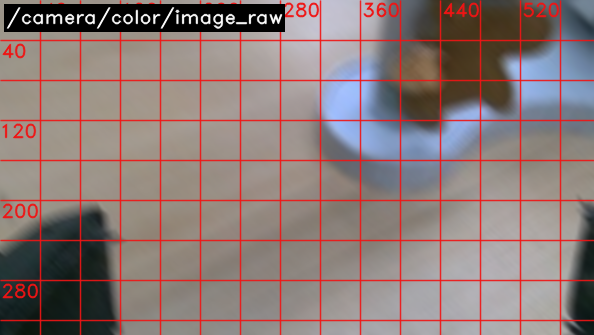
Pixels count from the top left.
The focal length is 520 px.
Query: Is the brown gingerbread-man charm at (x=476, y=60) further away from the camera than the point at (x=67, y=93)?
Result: no
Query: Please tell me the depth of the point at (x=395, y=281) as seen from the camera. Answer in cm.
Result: 16.9
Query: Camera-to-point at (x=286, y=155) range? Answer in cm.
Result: 20.2
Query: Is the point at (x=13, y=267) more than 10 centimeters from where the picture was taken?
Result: no
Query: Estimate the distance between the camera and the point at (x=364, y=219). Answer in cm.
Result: 18.4
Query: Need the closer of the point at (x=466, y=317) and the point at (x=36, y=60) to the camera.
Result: point at (x=466, y=317)
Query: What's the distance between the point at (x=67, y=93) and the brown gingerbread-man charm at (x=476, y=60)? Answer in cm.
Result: 16.3
